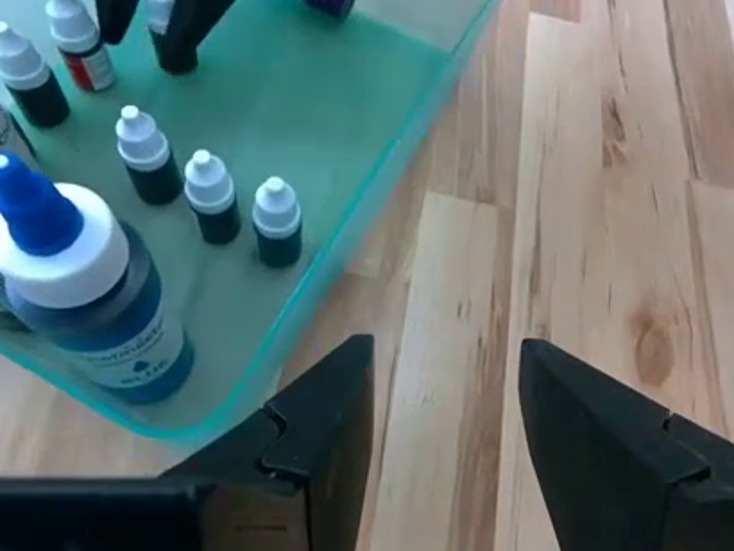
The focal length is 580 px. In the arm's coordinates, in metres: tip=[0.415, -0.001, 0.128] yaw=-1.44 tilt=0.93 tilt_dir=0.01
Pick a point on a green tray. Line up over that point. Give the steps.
Green tray: at (401, 136)
Going straight down, the gripper lands at: (384, 499)
Error right in the picture ≈ 0.003 m
Error up in the picture ≈ 0.163 m
Picture right, in the arm's axes = (cos(yaw), sin(yaw)) = (cos(-1.44), sin(-1.44)) = (0.130, -0.991)
Picture up, in the arm's axes = (-sin(yaw), cos(yaw)) = (0.991, 0.130)
Move = error right · picture right + error up · picture up = 0.003 · (0.130, -0.991) + 0.163 · (0.991, 0.130) = (0.162, 0.018) m
Target = tip + move = (0.415, -0.001) + (0.162, 0.018) = (0.577, 0.017) m
Distance to move = √(0.162² + 0.018²) = 0.163 m
Lined up before the move (within 0.02 m)? 0.163 ≥ 0.02, so no
